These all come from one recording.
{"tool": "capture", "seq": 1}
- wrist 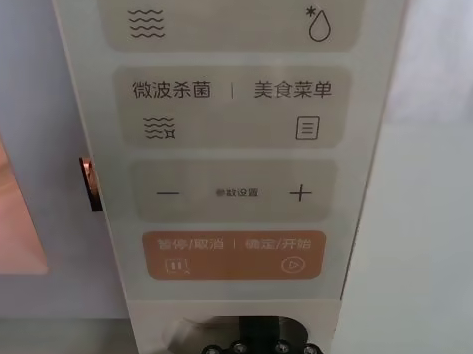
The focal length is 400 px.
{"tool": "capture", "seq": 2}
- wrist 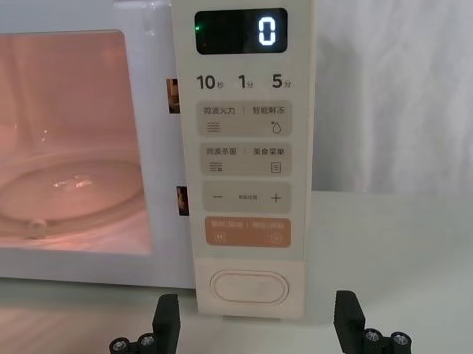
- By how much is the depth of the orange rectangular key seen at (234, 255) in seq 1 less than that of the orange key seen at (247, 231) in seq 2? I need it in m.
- 0.142 meters
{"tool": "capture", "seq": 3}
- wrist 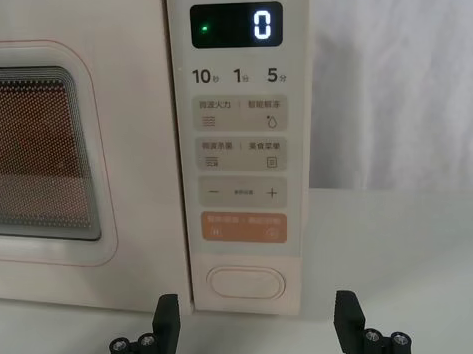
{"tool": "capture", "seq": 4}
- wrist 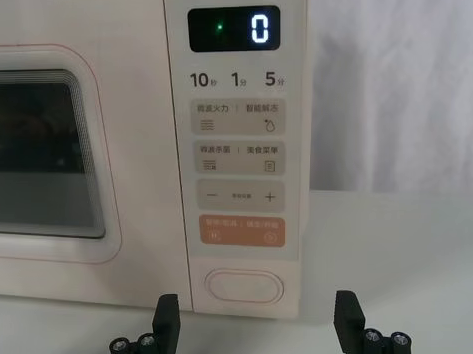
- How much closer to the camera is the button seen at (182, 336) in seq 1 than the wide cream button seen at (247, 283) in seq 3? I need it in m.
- 0.132 meters
